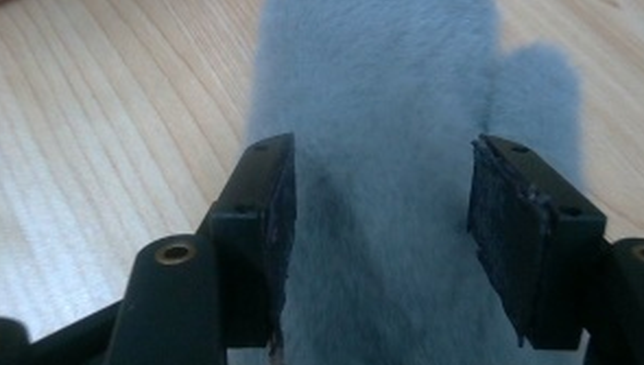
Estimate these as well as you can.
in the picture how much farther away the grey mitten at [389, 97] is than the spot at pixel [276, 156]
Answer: 6.2 centimetres.
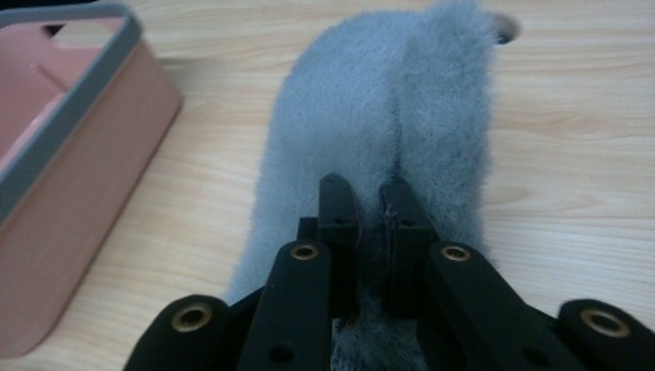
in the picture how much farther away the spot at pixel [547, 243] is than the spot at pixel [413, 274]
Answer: 11.7 centimetres.
